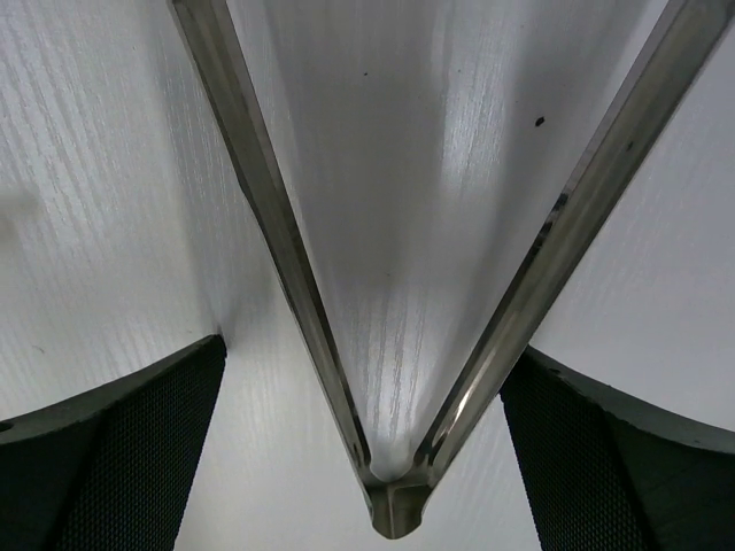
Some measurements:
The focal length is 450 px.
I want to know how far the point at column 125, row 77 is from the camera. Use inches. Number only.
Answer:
4.0
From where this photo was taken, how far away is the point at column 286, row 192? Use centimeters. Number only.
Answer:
11.9
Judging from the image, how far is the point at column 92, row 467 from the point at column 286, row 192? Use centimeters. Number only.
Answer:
7.4
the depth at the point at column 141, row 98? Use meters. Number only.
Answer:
0.105
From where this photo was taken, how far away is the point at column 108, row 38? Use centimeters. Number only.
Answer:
9.8
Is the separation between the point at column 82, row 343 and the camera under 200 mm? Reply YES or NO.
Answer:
YES.
